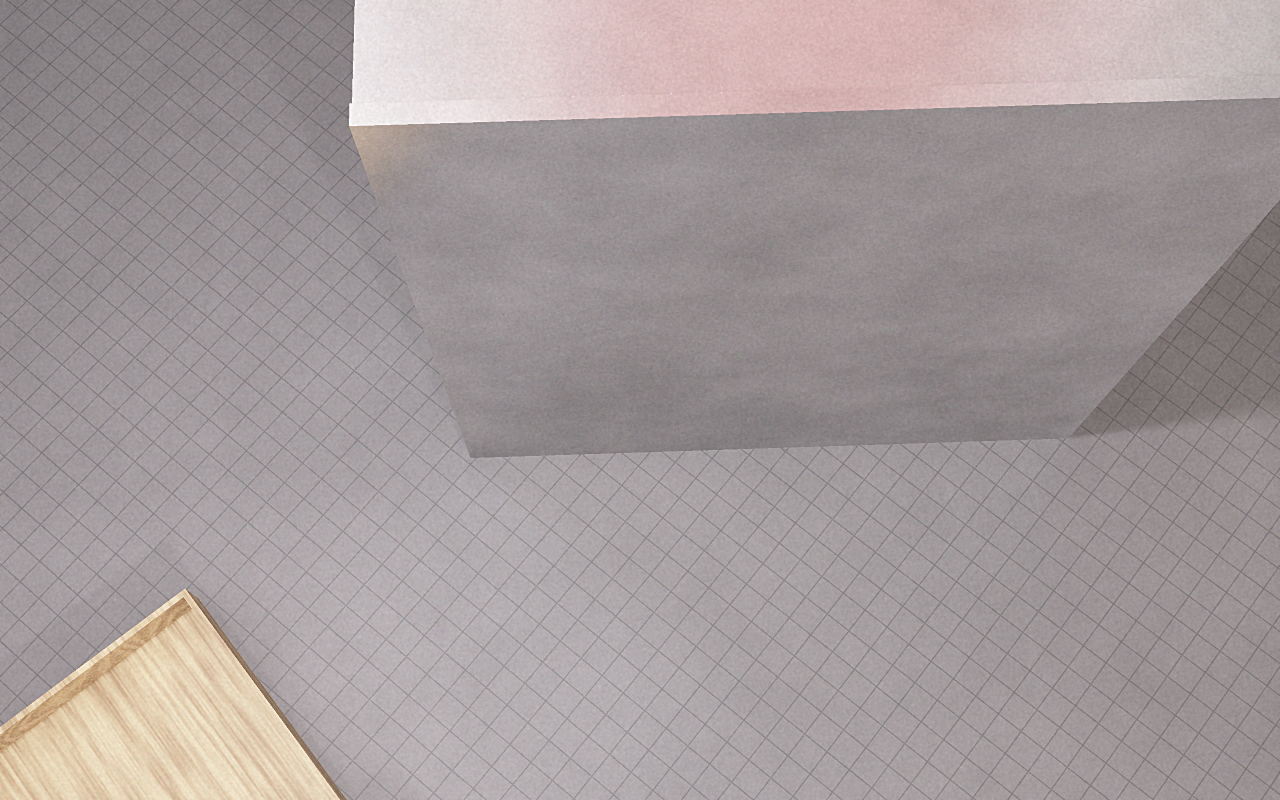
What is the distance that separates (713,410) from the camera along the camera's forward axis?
0.61 meters

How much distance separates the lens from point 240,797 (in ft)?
2.00

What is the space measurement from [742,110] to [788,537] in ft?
0.97

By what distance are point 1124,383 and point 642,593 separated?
22.6 cm

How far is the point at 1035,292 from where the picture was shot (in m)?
0.50

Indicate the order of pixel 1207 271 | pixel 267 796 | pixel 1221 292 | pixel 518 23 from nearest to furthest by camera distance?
pixel 518 23, pixel 1207 271, pixel 267 796, pixel 1221 292

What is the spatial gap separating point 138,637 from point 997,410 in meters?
0.35

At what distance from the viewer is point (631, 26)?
39.2 centimetres

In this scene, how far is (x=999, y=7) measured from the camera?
0.39m

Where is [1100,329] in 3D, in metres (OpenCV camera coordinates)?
(0.159, -0.024, 0.536)

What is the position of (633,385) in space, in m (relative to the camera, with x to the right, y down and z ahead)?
(-0.002, -0.005, 0.575)

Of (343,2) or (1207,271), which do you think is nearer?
(1207,271)

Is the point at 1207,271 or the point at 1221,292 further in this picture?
the point at 1221,292

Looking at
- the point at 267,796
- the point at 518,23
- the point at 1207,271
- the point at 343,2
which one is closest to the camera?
the point at 518,23

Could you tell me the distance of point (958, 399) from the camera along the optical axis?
23.79 inches

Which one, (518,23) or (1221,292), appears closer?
(518,23)

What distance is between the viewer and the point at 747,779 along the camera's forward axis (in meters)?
0.61

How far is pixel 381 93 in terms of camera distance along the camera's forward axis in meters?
0.39

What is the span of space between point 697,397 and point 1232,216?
0.21 meters

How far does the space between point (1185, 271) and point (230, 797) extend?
0.40 m

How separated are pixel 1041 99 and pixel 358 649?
0.37 metres

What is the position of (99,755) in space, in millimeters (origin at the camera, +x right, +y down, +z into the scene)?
(-214, 141, 615)

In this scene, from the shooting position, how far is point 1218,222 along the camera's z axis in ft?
1.49
